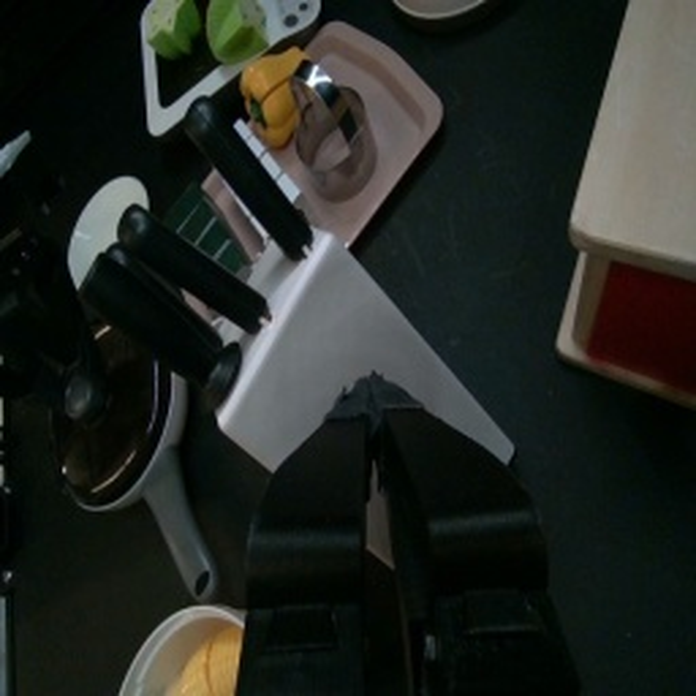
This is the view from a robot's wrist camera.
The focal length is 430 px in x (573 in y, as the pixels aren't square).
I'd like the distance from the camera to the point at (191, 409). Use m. About 0.368 m.
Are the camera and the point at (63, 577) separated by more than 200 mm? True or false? true
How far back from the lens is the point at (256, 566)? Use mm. Depth: 72 mm.
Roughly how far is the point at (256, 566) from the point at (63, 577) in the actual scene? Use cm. Roughly 40.5 cm in a straight line.
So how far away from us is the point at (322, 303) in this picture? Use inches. Maybe 6.1 in.
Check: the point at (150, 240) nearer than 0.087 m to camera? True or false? false
